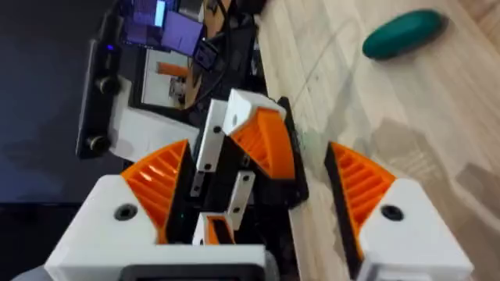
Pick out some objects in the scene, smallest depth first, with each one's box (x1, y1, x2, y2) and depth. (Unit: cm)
- green oval object: [362, 9, 448, 59]; 27.2 cm
- computer monitor: [120, 0, 203, 56]; 169.3 cm

